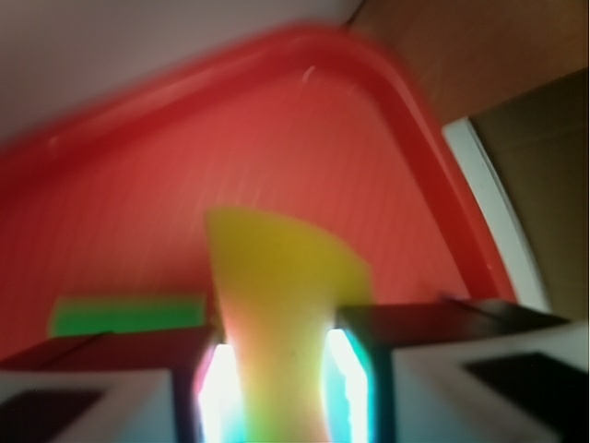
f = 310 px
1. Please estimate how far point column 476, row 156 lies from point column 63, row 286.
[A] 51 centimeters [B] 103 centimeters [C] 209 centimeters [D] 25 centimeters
[D]
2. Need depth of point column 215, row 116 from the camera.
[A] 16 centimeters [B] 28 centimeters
[A]
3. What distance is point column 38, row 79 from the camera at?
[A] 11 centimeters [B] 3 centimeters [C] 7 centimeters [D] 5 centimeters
[A]
